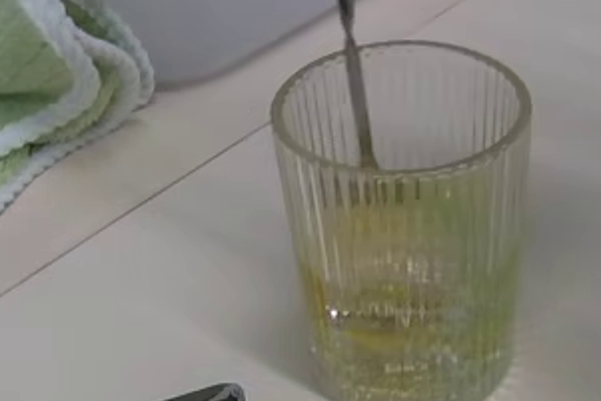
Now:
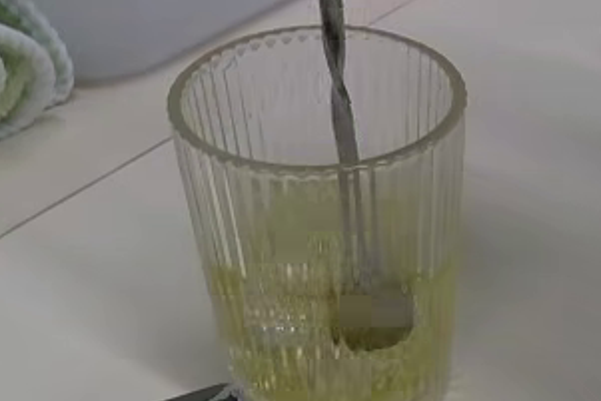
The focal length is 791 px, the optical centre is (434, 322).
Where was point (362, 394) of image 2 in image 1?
[435, 370]
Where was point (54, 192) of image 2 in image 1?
[143, 190]
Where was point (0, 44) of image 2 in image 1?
[97, 56]
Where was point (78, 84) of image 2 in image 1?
[159, 88]
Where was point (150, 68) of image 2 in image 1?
[223, 71]
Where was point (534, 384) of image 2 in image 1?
[586, 362]
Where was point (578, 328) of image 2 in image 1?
out of view
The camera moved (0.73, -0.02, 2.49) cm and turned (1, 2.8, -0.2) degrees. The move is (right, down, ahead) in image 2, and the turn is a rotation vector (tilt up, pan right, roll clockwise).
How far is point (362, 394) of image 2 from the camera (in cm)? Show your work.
Same point in image 1: (435, 370)
Lens distortion: small
Corrected for the turn = (435, 370) rotated by (-1, -2.8, 0.2) degrees = (396, 384)
Disparity in x = 396 − 362 = 34 px
Pixels from centre = 396 − 434 = -38 px
Depth = (focal length × move right − pixels from centre × move ahead) ÷ disparity = (791 × 0.73 − (-38) × 2.49) ÷ 34 = (577.43 − (-94.62)) ÷ 34 = 672.05 ÷ 34 = 19.8 cm
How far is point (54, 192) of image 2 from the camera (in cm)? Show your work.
Same point in image 1: (143, 190)
Lens distortion: small
Corrected for the turn = (143, 190) rotated by (-1, -2.8, 0.2) degrees = (100, 201)
Disparity in x = 100 − 54 = 46 px
Pixels from centre = 100 − 434 = -334 px
Depth = (focal length × move right − pixels from centre × move ahead) ÷ disparity = (791 × 0.73 − (-334) × 2.49) ÷ 46 = (577.43 − (-831.66)) ÷ 46 = 1409.09 ÷ 46 = 30.6 cm
